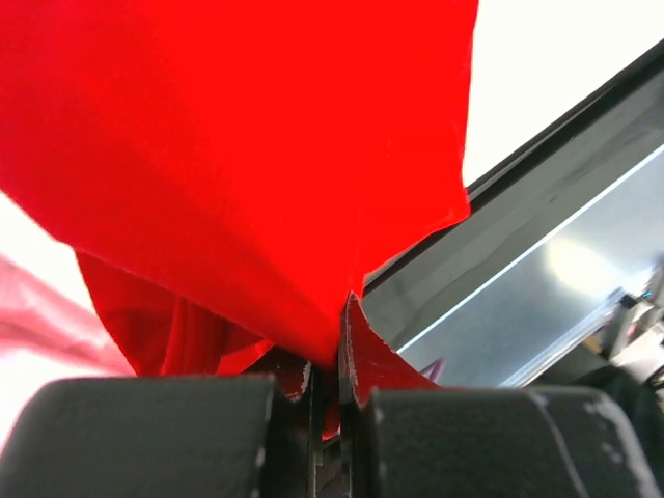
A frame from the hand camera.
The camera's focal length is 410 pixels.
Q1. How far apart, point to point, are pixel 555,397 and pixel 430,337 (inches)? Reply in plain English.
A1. Pixel 430,337 lies at a distance from pixel 555,397 of about 17.7 inches.

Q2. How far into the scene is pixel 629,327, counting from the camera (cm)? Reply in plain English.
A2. From the lens, pixel 629,327 is about 81.8 centimetres away.

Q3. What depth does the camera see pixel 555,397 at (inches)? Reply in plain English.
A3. In this image, the depth of pixel 555,397 is roughly 1.3 inches.

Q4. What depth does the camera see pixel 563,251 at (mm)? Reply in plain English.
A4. The depth of pixel 563,251 is 503 millimetres.

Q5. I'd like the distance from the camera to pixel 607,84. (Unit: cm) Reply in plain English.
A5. From the lens, pixel 607,84 is about 35.3 centimetres away.

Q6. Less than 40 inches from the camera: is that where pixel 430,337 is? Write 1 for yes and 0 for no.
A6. 1

